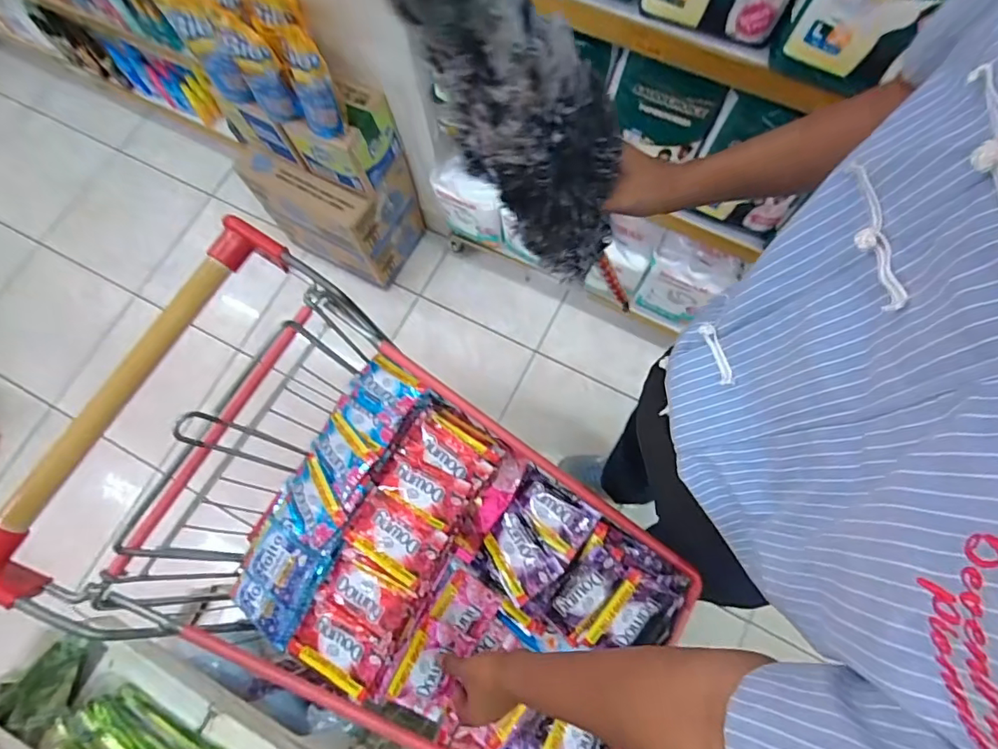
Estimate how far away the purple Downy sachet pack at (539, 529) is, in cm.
63.2
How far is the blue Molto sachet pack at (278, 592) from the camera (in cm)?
62.7
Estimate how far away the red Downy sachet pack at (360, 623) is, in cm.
59.1
